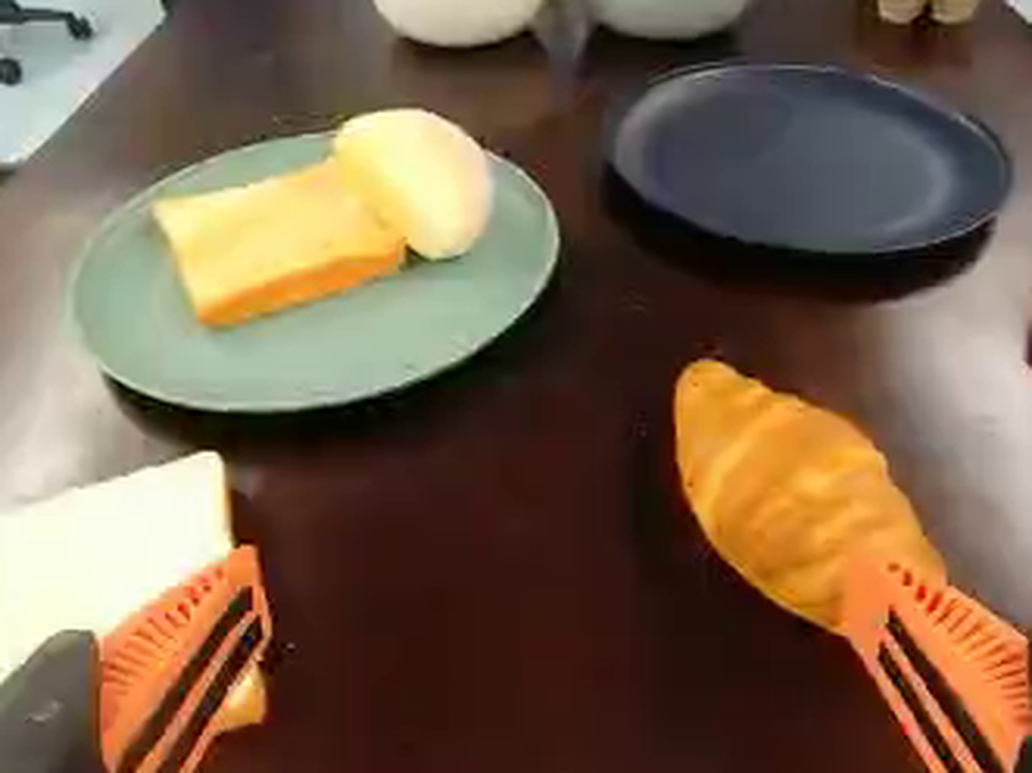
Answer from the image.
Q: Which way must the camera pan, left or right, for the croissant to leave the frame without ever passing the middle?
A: Left
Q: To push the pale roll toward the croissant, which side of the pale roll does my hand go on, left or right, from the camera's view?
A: Left
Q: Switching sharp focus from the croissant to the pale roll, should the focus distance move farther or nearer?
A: Farther
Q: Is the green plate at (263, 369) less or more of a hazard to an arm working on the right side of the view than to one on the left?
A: Less
